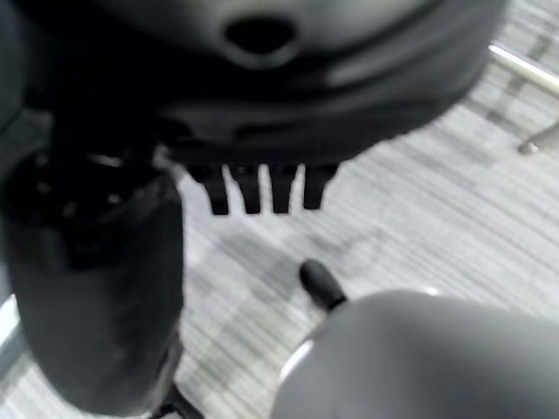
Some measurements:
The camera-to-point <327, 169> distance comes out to 4.3 inches.
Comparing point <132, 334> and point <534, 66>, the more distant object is point <534, 66>.
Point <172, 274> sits 3.0 inches from the camera.
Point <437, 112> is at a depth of 2.9 inches.
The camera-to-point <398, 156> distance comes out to 23.4 inches.
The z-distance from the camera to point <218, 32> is 1.7 inches.
